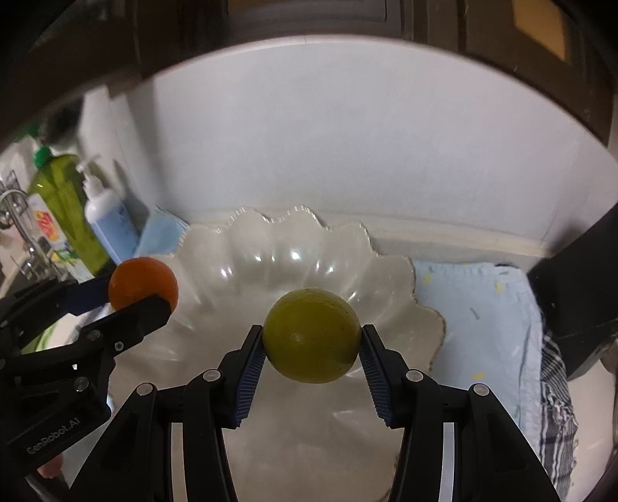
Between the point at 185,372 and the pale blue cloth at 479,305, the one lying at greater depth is the pale blue cloth at 479,305.
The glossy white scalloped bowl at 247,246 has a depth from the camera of 25.7 centimetres.
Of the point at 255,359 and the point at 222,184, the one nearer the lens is the point at 255,359.
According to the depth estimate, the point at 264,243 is 25.7 centimetres from the camera.
